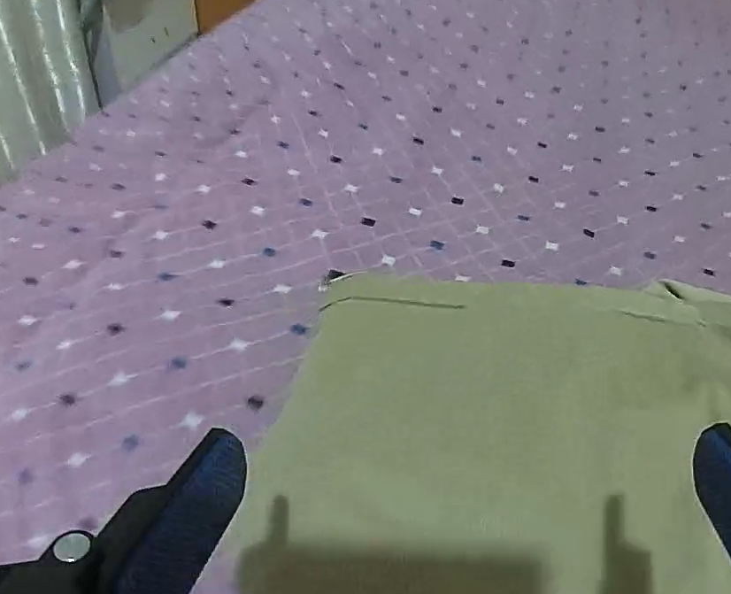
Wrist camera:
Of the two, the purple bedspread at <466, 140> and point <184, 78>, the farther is point <184, 78>.
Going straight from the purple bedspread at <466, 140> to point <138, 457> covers 34 cm.
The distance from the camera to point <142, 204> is 38 cm.
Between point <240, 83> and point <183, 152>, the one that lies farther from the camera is point <240, 83>.
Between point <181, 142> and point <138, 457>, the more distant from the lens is point <181, 142>.
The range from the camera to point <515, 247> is 36 cm.
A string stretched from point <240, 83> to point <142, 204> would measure 18 cm.
